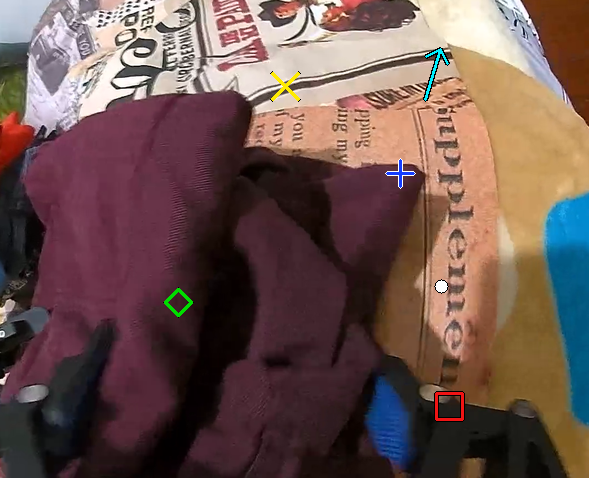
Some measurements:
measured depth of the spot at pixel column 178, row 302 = 8.9 centimeters
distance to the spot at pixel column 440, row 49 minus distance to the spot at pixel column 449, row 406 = 10.6 centimeters
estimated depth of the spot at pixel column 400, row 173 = 13.4 centimeters
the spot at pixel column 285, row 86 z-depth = 17.9 centimeters
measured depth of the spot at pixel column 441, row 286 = 13.0 centimeters
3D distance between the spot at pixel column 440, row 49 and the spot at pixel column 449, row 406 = 20.1 centimeters
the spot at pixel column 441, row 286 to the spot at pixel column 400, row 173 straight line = 4.9 centimeters
